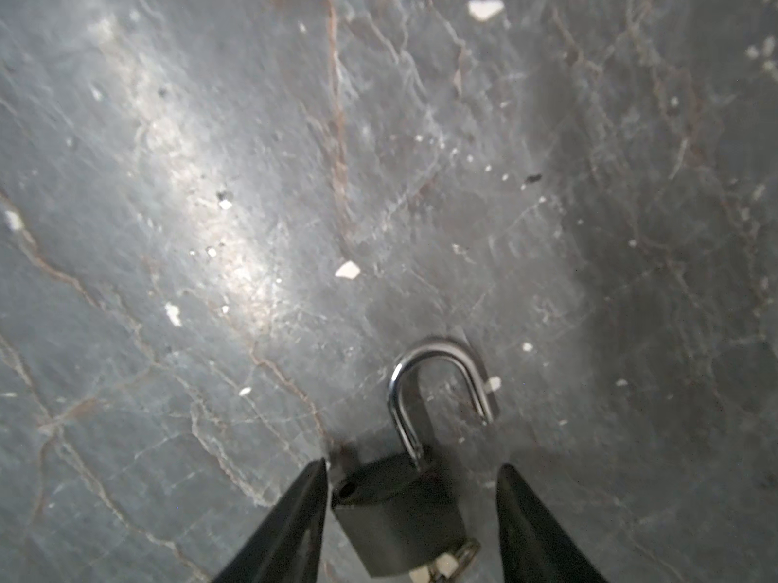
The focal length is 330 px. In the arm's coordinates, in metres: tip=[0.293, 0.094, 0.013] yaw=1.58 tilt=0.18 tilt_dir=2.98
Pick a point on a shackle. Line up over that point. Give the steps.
Shackle: at (401, 403)
Going straight down, the gripper lands at: (408, 478)
Offset right in the picture ≈ -0.002 m
Offset up in the picture ≈ 0.018 m
Picture right, in the arm's axes = (cos(yaw), sin(yaw)) = (cos(1.58), sin(1.58)) = (-0.009, 1.000)
Picture up, in the arm's axes = (-sin(yaw), cos(yaw)) = (-1.000, -0.009)
Move = offset right · picture right + offset up · picture up = -0.002 · (-0.009, 1.000) + 0.018 · (-1.000, -0.009) = (-0.018, -0.002) m
New position = tip + move = (0.293, 0.094) + (-0.018, -0.002) = (0.275, 0.092) m
Length of the move = √((-0.018)² + (-0.002)²) = 0.018 m
Lined up to begin with (within 0.02 m)? 0.018 < 0.02, so yes
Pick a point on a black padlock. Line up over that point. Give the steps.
Black padlock: at (395, 509)
Going straight down, the gripper lands at: (408, 478)
Offset right in the picture ≈ -0.004 m
Offset up in the picture ≈ -0.004 m
Picture right, in the arm's axes = (cos(yaw), sin(yaw)) = (cos(1.58), sin(1.58)) = (-0.009, 1.000)
Picture up, in the arm's axes = (-sin(yaw), cos(yaw)) = (-1.000, -0.009)
Move = offset right · picture right + offset up · picture up = -0.004 · (-0.009, 1.000) + (-0.004) · (-1.000, -0.009) = (0.004, -0.004) m
New position = tip + move = (0.293, 0.094) + (0.004, -0.004) = (0.297, 0.090) m
Length of the move = √(0.004² + (-0.004)²) = 0.006 m
Lined up to begin with (within 0.02 m)? 0.006 < 0.02, so yes
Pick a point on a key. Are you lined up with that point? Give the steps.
Key: at (453, 557)
Going straight down, the gripper lands at: (408, 478)
Offset right in the picture ≈ 0.014 m
Offset up in the picture ≈ -0.026 m
Picture right, in the arm's axes = (cos(yaw), sin(yaw)) = (cos(1.58), sin(1.58)) = (-0.009, 1.000)
Picture up, in the arm's axes = (-sin(yaw), cos(yaw)) = (-1.000, -0.009)
Move = offset right · picture right + offset up · picture up = 0.014 · (-0.009, 1.000) + (-0.026) · (-1.000, -0.009) = (0.026, 0.014) m
New position = tip + move = (0.293, 0.094) + (0.026, 0.014) = (0.319, 0.108) m
Length of the move = √(0.026² + 0.014²) = 0.030 m
Lined up (within 0.02 m)? 0.030 ≥ 0.02, so no
